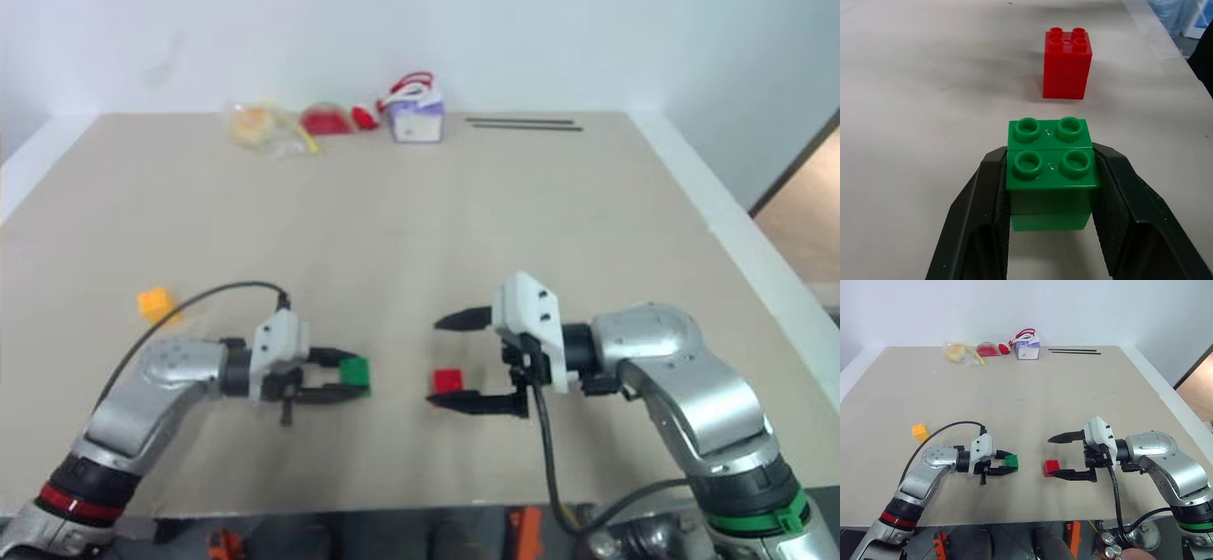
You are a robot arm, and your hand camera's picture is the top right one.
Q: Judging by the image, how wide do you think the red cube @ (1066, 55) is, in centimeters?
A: 3.2 cm.
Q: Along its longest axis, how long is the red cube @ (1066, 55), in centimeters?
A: 5.1 cm.
